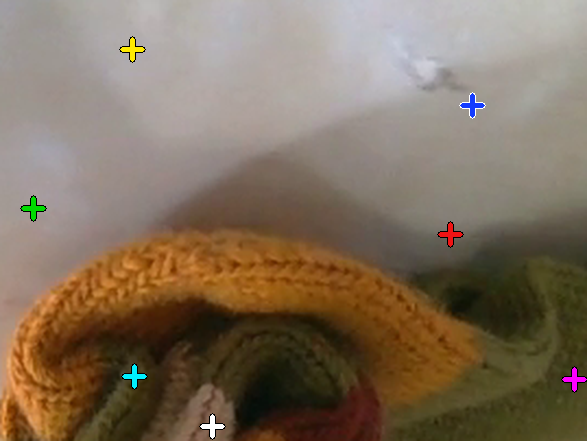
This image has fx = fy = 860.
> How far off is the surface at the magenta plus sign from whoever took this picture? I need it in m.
approx. 0.12 metres
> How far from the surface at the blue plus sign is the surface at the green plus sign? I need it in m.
approx. 0.05 metres
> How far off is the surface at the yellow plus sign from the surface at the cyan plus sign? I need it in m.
approx. 0.03 metres
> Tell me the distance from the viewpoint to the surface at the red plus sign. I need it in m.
approx. 0.11 metres
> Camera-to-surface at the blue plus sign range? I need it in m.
approx. 0.09 metres
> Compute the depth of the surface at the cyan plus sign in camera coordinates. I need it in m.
approx. 0.08 metres
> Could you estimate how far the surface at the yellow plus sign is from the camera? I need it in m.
approx. 0.07 metres
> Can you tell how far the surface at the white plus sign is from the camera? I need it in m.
approx. 0.08 metres
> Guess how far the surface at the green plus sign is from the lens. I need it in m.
approx. 0.07 metres
